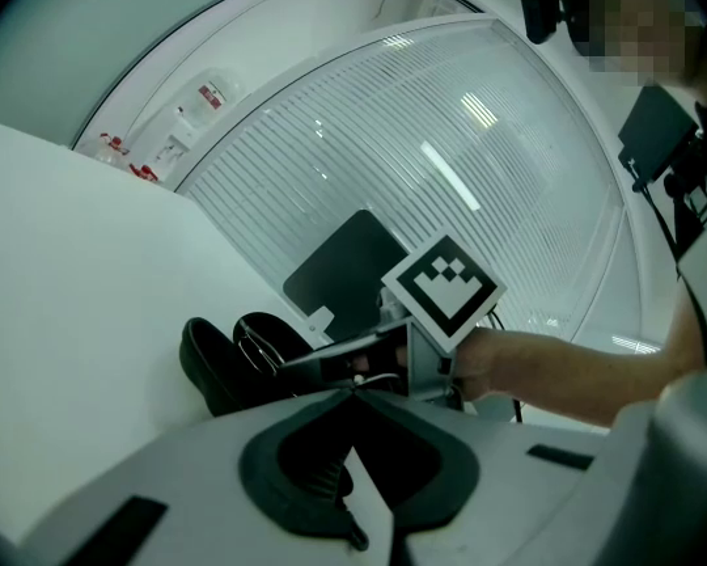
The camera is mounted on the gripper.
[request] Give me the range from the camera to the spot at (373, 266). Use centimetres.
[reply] 37.1 cm
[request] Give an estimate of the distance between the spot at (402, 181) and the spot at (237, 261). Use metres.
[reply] 0.382 m
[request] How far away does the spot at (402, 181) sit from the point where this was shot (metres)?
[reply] 0.411 m
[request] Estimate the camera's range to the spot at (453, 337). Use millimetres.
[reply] 109 mm
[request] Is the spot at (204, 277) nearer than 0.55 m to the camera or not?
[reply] Yep
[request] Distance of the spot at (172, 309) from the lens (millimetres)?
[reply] 143 mm
